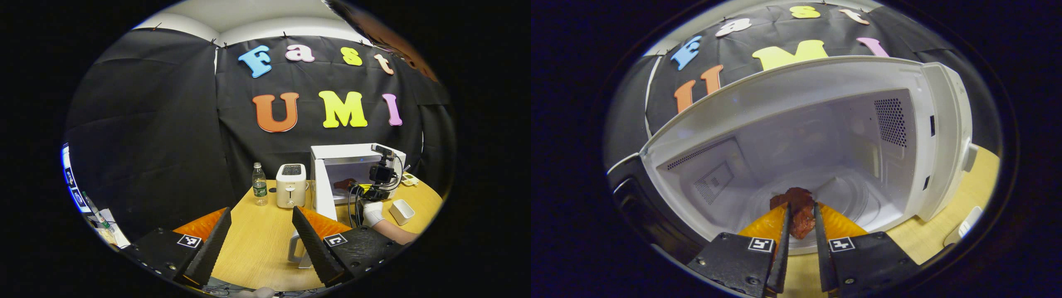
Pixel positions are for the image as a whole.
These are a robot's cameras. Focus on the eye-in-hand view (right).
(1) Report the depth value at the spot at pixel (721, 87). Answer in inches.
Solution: I'd estimate 17.4 inches.
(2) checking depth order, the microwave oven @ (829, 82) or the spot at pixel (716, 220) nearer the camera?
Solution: Pretty sure it's the microwave oven @ (829, 82).
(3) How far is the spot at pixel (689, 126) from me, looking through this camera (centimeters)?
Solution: It's about 7.0 centimeters away.
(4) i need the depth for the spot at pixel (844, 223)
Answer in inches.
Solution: Around 3.4 inches.
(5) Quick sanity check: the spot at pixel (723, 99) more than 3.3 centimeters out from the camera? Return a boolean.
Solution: True
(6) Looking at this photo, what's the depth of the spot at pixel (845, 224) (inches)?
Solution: I'd say 3.3 inches.
